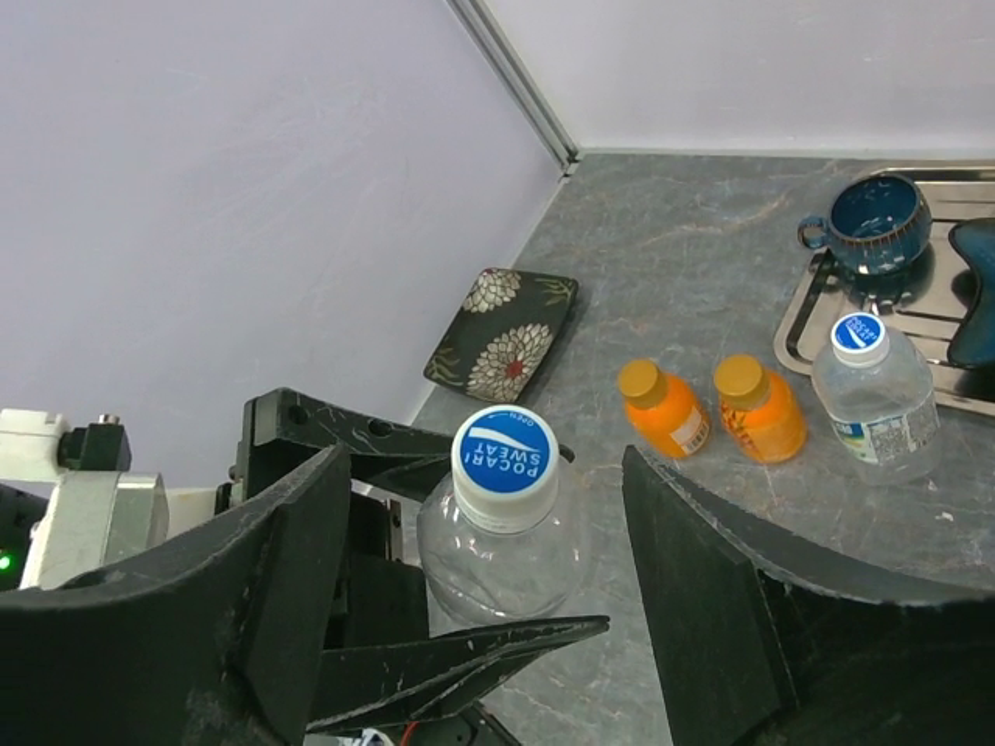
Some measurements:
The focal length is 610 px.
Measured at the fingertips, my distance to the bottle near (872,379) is 33.5 cm.
